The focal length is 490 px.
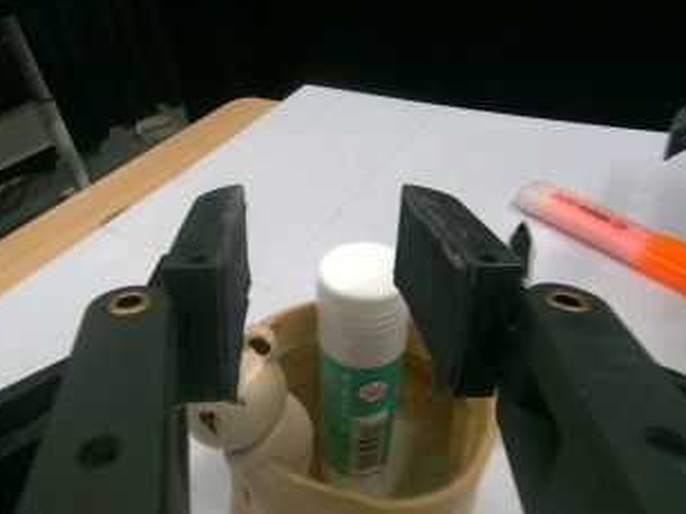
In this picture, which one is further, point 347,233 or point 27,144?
point 27,144

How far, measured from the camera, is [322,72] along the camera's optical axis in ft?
4.086

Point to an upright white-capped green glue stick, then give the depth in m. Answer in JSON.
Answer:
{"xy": [360, 360], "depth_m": 0.133}

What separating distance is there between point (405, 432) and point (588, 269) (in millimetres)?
153

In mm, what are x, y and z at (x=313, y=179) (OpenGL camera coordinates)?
(-24, 60, -377)

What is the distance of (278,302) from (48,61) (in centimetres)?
194.1

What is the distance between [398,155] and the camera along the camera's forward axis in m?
0.398

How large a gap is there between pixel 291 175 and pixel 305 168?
0.014 m

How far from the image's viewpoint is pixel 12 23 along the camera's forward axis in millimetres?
1279

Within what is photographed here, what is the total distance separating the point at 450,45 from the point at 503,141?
70.1 cm

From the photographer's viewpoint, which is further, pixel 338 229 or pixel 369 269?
pixel 338 229

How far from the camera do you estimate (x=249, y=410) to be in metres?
0.110

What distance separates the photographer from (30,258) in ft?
1.125

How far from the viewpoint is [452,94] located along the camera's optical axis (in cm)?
105.3

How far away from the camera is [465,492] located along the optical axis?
0.387 ft

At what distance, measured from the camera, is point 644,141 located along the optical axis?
1.282ft

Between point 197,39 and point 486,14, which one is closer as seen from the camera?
point 486,14

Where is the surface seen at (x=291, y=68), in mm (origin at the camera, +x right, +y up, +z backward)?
(-141, 509, -1301)
